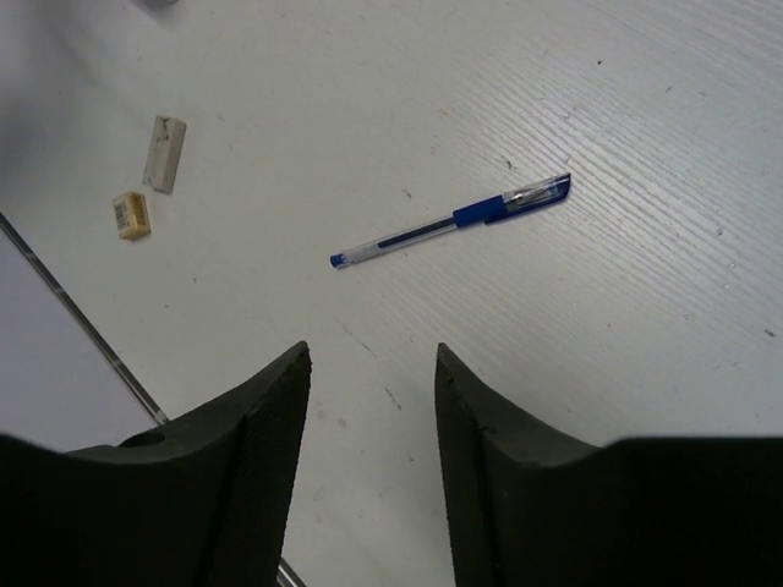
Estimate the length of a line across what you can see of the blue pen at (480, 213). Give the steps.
Physical size ≈ 14.8 cm
Edges: (330, 262), (569, 185)
Size in the image = √((569 − 330)² + (262 − 185)²) = 251 px
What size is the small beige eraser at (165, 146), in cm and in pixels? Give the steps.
Physical size ≈ 5.4 cm
Edges: (156, 189), (172, 117)
Size in the image = √((172 − 156)² + (189 − 117)²) = 74 px
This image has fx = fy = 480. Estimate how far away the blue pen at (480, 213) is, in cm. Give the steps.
Distance = focal length × physical size ÷ size in the image = 480 × 14.8 ÷ 251 = 28.3 cm
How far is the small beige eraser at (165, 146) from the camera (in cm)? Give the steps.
Distance = focal length × physical size ÷ size in the image = 480 × 5.4 ÷ 74 = 35.0 cm
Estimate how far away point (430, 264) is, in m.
0.286
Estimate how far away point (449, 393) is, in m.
0.114
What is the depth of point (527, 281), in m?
0.263
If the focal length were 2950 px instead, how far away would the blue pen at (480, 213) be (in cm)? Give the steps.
Distance = focal length × physical size ÷ size in the image = 2950 × 14.8 ÷ 251 = 173.9 cm
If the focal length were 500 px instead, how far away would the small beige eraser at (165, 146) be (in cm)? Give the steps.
Distance = focal length × physical size ÷ size in the image = 500 × 5.4 ÷ 74 = 36.5 cm
